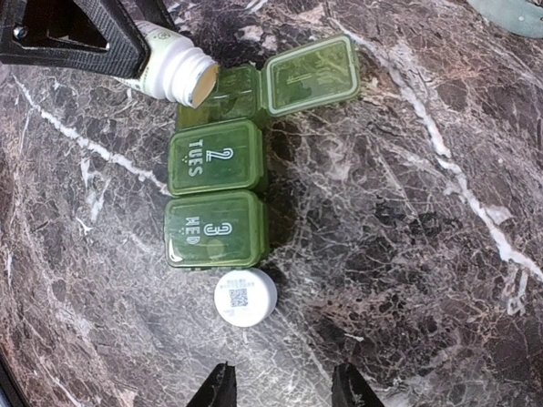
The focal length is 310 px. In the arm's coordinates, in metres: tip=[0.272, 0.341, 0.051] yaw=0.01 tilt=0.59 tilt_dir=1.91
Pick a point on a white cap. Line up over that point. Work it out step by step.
White cap: pixel (246, 293)
Going straight down, the gripper lands at: (302, 344)
Gap right in the picture ≈ -0.022 m
Gap up in the picture ≈ 0.025 m
Picture right, in the arm's axes = (cos(yaw), sin(yaw)) = (cos(0.01), sin(0.01)) = (1.000, 0.010)
Picture up, in the arm's axes = (-sin(yaw), cos(yaw)) = (-0.010, 1.000)
Move = gap right · picture right + gap up · picture up = -0.022 · (1.000, 0.010) + 0.025 · (-0.010, 1.000) = (-0.022, 0.025) m
Target = tip + move = (0.272, 0.341) + (-0.022, 0.025) = (0.250, 0.366) m
Length of the move = √((-0.022)² + 0.025²) = 0.033 m
Lined up to begin with (within 0.02 m)? 0.033 ≥ 0.02, so no
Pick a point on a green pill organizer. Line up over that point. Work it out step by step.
Green pill organizer: pixel (217, 229)
Going straight down, the gripper lands at: (302, 344)
Gap right in the picture ≈ -0.028 m
Gap up in the picture ≈ 0.050 m
Picture right, in the arm's axes = (cos(yaw), sin(yaw)) = (cos(0.01), sin(0.01)) = (1.000, 0.010)
Picture up, in the arm's axes = (-sin(yaw), cos(yaw)) = (-0.010, 1.000)
Move = gap right · picture right + gap up · picture up = -0.028 · (1.000, 0.010) + 0.050 · (-0.010, 1.000) = (-0.029, 0.050) m
Target = tip + move = (0.272, 0.341) + (-0.029, 0.050) = (0.243, 0.391) m
Length of the move = √((-0.029)² + 0.050²) = 0.058 m
Lined up to begin with (within 0.02 m)? 0.058 ≥ 0.02, so no
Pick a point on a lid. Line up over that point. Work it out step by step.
Lid: pixel (314, 75)
Going straight down, the gripper lands at: (302, 344)
Gap right in the picture ≈ 0.011 m
Gap up in the picture ≈ 0.110 m
Picture right, in the arm's axes = (cos(yaw), sin(yaw)) = (cos(0.01), sin(0.01)) = (1.000, 0.010)
Picture up, in the arm's axes = (-sin(yaw), cos(yaw)) = (-0.010, 1.000)
Move = gap right · picture right + gap up · picture up = 0.011 · (1.000, 0.010) + 0.110 · (-0.010, 1.000) = (0.010, 0.110) m
Target = tip + move = (0.272, 0.341) + (0.010, 0.110) = (0.282, 0.451) m
Length of the move = √(0.010² + 0.110²) = 0.110 m
Lined up to begin with (within 0.02 m)? 0.110 ≥ 0.02, so no
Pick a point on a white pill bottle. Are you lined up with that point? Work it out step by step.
White pill bottle: pixel (179, 73)
Going straight down, the gripper lands at: (302, 344)
Gap right in the picture ≈ -0.039 m
Gap up in the picture ≈ 0.109 m
Picture right, in the arm's axes = (cos(yaw), sin(yaw)) = (cos(0.01), sin(0.01)) = (1.000, 0.010)
Picture up, in the arm's axes = (-sin(yaw), cos(yaw)) = (-0.010, 1.000)
Move = gap right · picture right + gap up · picture up = -0.039 · (1.000, 0.010) + 0.109 · (-0.010, 1.000) = (-0.040, 0.109) m
Target = tip + move = (0.272, 0.341) + (-0.040, 0.109) = (0.232, 0.450) m
Length of the move = √((-0.040)² + 0.109²) = 0.116 m
Lined up (within 0.02 m)? 0.116 ≥ 0.02, so no
